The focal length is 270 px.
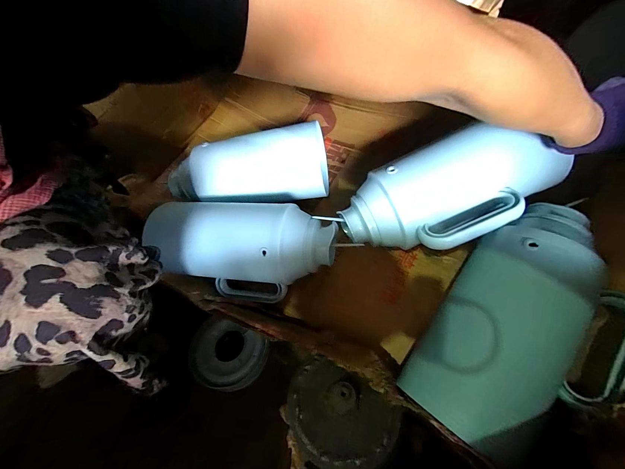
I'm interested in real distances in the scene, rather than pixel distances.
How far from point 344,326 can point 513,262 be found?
28.5 cm

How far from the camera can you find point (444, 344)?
0.335 metres

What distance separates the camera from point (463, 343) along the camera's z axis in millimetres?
322

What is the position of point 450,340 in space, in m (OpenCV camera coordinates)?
(0.173, 0.133, 0.333)

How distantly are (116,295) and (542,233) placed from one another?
48.0 centimetres

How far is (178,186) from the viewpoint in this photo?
23.68 inches

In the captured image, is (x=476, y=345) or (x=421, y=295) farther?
(x=421, y=295)

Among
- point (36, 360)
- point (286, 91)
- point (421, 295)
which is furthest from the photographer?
point (286, 91)

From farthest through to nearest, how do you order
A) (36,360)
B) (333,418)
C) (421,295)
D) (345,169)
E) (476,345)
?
(345,169), (421,295), (333,418), (476,345), (36,360)

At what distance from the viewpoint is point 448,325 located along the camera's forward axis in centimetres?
34.7

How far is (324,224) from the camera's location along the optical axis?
1.612 feet

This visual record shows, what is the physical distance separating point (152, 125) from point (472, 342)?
831mm

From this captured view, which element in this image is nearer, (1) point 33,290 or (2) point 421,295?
(1) point 33,290

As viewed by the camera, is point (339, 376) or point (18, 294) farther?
point (339, 376)

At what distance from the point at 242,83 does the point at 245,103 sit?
5.1 cm

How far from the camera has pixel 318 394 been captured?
15.01 inches

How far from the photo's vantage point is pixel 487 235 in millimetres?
384

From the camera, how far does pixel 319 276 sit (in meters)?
0.527

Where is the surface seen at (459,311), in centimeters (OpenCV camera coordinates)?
(19.2, 10.1, 34.6)

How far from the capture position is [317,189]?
564 mm

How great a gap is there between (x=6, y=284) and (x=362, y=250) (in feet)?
1.528

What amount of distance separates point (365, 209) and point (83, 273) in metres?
0.363

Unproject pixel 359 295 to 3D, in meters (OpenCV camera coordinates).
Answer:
(0.089, 0.116, 0.503)
